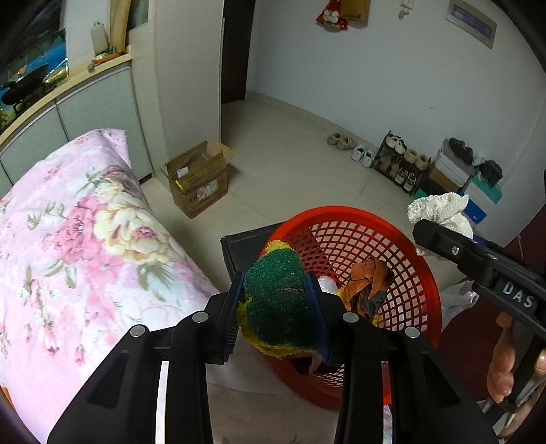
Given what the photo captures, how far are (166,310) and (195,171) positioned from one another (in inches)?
33.21

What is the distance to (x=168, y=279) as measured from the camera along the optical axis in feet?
0.464

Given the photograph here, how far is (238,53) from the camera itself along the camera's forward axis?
152.2 centimetres

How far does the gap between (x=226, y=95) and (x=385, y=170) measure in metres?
1.682

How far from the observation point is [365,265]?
0.778 ft

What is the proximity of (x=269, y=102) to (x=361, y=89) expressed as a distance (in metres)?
0.985

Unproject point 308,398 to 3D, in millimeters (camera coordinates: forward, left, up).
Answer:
(106, -24, -115)

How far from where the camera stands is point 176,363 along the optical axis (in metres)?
0.048

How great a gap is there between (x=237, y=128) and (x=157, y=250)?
1.633 m

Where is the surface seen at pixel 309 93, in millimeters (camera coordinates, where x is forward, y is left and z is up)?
(1622, -338, 1224)

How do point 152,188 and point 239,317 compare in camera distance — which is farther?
point 152,188

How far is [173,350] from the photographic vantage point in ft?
0.175

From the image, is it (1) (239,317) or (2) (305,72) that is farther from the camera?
(2) (305,72)

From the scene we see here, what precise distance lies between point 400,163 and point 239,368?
64.36 inches

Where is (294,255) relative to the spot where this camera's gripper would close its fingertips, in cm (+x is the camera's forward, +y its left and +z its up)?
(-1.3, -1.2, 1.9)

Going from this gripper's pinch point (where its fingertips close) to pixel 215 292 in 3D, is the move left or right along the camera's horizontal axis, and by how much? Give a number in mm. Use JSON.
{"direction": "left", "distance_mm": 49}

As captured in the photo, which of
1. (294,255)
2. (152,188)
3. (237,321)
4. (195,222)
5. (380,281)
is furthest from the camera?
(152,188)

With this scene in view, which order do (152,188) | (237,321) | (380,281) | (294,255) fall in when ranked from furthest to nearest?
(152,188) → (380,281) → (294,255) → (237,321)

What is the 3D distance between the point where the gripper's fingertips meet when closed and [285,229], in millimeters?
71

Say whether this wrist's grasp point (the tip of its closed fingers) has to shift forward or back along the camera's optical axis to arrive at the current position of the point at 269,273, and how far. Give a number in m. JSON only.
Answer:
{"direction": "back", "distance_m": 0.023}

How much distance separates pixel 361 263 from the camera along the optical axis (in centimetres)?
24.3

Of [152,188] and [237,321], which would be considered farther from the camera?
[152,188]

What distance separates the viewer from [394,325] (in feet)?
0.717

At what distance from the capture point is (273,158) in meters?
1.360

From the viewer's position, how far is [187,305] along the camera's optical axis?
13.2 centimetres

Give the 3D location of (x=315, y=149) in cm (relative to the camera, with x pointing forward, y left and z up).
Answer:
(150.7, -32.9, 59.5)

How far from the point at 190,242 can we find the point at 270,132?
1.133 metres
